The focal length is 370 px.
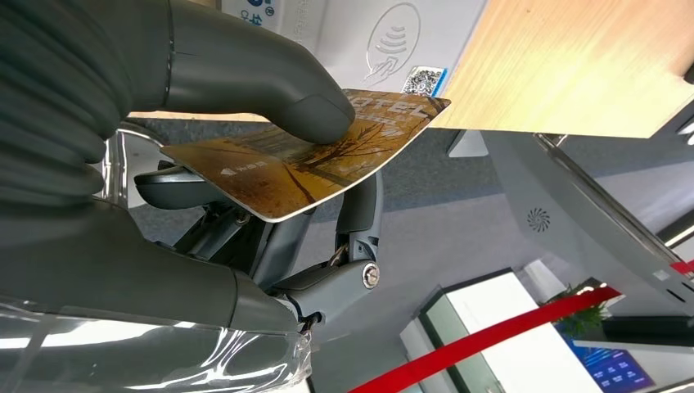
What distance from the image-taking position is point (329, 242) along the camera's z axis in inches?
77.04

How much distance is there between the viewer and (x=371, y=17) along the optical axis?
6.32 inches

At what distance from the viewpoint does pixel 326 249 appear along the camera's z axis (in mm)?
1990

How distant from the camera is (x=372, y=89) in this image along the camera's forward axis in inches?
7.42

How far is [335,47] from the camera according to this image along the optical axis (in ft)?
0.540
